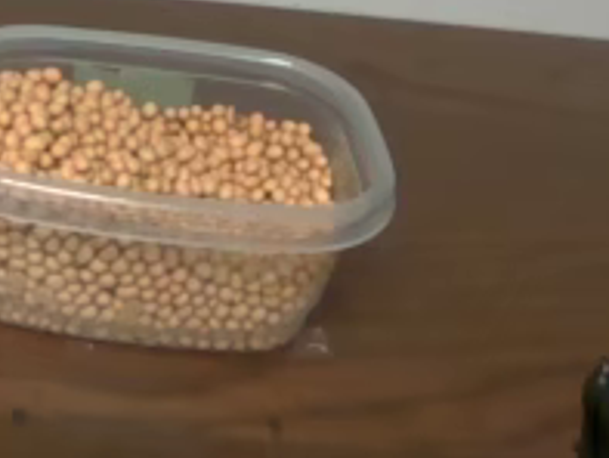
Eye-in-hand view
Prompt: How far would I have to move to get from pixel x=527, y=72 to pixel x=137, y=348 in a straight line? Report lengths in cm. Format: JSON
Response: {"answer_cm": 35}

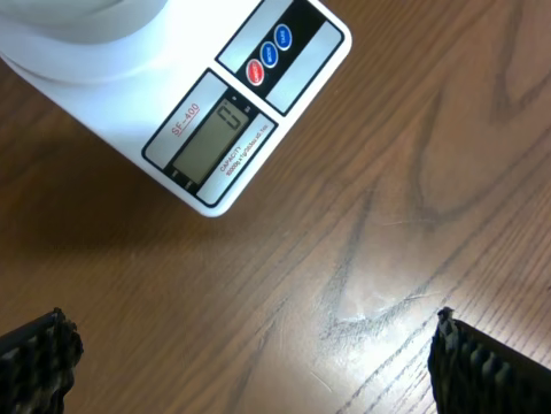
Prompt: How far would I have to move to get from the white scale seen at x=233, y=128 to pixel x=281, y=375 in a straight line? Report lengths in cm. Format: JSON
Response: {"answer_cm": 16}

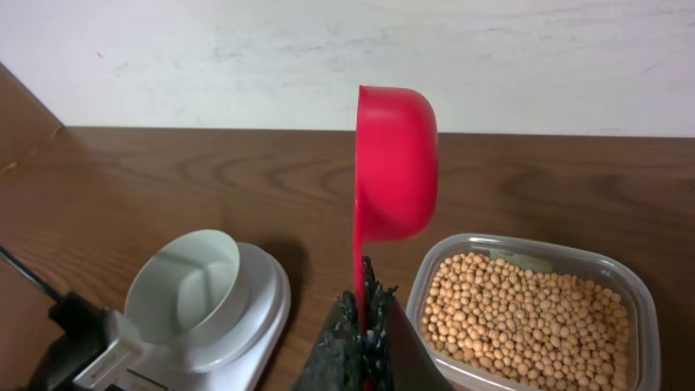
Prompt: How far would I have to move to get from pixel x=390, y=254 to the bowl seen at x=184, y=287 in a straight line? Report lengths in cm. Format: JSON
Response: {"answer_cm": 23}

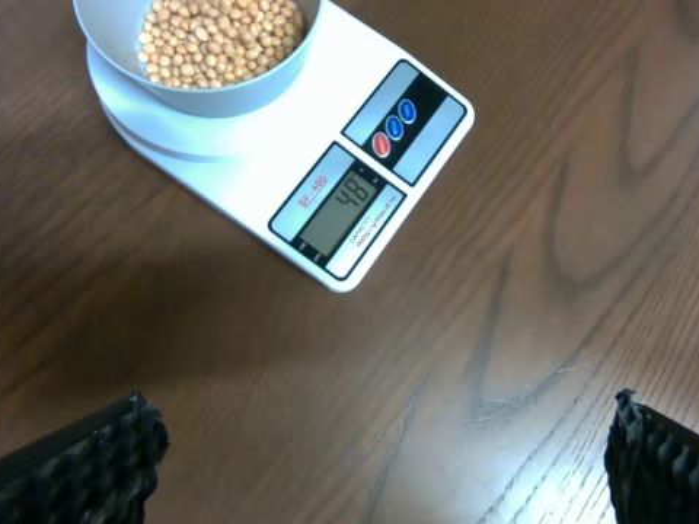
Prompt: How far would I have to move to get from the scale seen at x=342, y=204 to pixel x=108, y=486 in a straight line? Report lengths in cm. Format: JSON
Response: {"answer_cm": 21}

